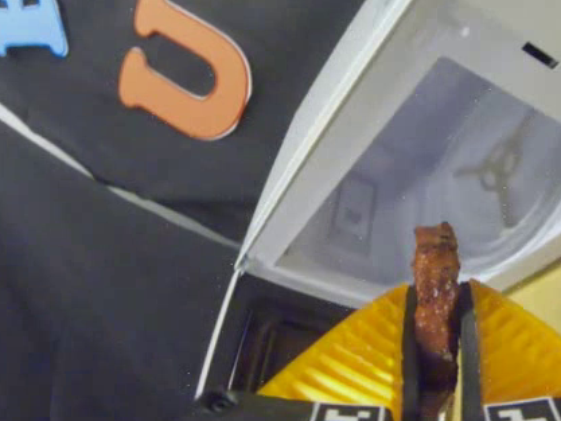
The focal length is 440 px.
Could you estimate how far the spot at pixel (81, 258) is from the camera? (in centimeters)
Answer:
98.8 centimeters
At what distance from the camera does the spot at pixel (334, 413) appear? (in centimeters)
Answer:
7.6 centimeters
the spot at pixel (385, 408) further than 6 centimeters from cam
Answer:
yes
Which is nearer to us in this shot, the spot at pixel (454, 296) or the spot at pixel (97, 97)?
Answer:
the spot at pixel (454, 296)
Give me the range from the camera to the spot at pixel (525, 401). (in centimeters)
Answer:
6.8 centimeters
